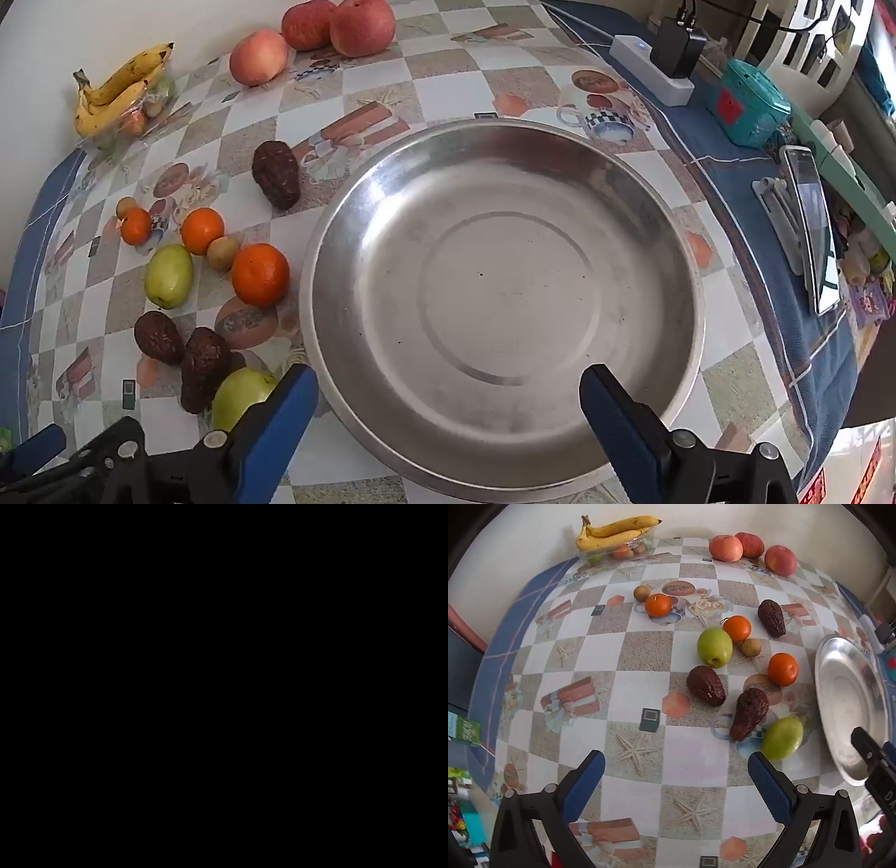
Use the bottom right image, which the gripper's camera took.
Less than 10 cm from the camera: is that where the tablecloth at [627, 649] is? No.
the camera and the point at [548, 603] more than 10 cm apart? Yes.
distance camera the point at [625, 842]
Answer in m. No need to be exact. The depth is 0.14 m.
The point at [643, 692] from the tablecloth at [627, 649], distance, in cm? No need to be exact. About 7 cm.
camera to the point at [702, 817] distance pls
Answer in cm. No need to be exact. Roughly 15 cm from the viewpoint.
